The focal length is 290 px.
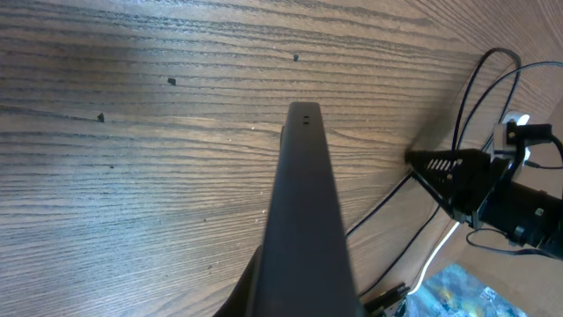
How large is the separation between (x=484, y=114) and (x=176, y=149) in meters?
0.506

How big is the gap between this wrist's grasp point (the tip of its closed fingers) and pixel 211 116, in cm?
12.2

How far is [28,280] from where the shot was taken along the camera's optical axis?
170 mm

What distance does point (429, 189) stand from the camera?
0.357 meters

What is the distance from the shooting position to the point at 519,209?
29.3cm

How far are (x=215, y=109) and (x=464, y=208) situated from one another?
29.1cm

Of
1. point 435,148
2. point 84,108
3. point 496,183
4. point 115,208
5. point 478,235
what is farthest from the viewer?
point 478,235

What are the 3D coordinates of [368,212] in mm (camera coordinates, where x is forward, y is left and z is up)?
(391, -118, -73)

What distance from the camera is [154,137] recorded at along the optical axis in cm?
17.4

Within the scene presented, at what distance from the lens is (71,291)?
18.9 cm

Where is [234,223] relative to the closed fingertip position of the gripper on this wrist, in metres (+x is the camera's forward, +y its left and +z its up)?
(0.154, 0.041, -0.022)

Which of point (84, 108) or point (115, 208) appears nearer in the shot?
point (84, 108)

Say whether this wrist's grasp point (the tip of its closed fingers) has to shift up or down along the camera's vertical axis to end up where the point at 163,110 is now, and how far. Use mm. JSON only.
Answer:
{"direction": "up", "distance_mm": 63}

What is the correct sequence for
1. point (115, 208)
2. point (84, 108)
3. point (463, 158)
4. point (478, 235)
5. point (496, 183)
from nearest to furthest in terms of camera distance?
1. point (84, 108)
2. point (115, 208)
3. point (496, 183)
4. point (463, 158)
5. point (478, 235)

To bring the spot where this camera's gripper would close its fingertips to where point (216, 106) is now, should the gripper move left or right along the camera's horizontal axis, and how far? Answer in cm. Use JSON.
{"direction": "left", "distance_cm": 4.2}

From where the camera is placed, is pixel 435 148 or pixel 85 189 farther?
pixel 435 148

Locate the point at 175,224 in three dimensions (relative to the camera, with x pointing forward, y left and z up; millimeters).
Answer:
(214, 80, -49)

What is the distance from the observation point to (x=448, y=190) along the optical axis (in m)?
0.326

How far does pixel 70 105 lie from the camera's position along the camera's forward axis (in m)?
0.142

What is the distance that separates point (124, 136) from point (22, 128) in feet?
0.144

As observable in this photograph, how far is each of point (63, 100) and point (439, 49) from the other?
340mm

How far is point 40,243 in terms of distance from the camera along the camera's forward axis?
16.4 cm

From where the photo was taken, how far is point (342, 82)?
0.247 m

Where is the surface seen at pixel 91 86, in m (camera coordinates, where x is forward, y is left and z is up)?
(0.143, 0.097, 0.037)

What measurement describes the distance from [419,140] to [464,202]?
98mm

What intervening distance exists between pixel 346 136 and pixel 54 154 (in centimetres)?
22.9

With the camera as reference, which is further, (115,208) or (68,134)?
(115,208)
